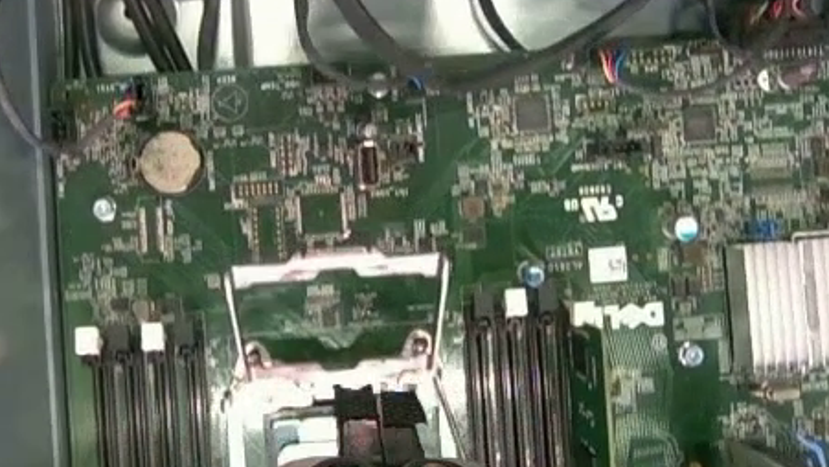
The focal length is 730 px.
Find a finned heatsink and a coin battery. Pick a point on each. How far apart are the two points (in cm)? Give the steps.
Finned heatsink: at (800, 306), depth ≈ 24.4 cm
Coin battery: at (168, 162), depth ≈ 24.2 cm
Gap across the image ≈ 21.9 cm
Depth gap = 24.4 − 24.2 = 0.2 cm
Straight-line distance = √(gap across the image² + depth gap²) = √(21.9² + 0.2²) = 21.9 cm
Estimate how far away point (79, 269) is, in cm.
24.6
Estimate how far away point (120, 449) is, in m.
0.242
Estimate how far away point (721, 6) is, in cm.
26.1
